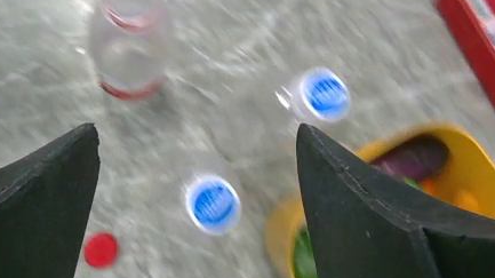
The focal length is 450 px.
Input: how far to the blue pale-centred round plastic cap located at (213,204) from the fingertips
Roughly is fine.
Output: 11 cm
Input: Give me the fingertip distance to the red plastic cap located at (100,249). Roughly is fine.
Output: 32 cm
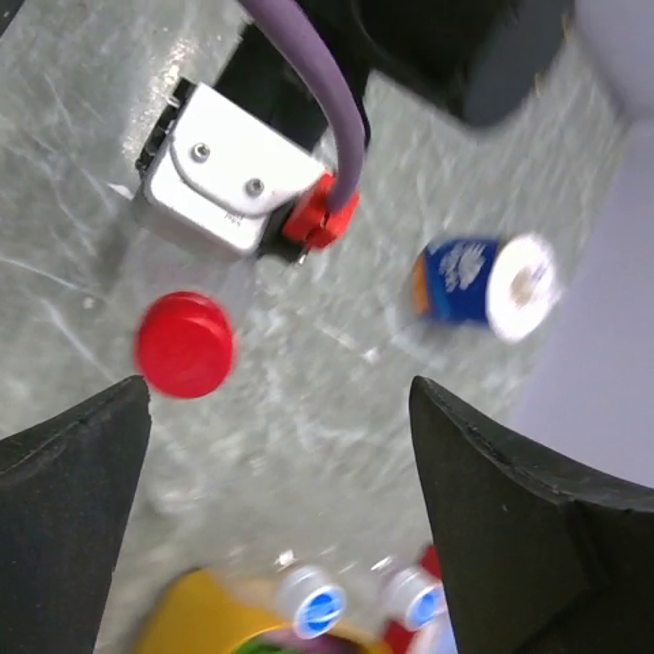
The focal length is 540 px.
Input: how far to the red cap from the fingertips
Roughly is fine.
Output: 4 cm
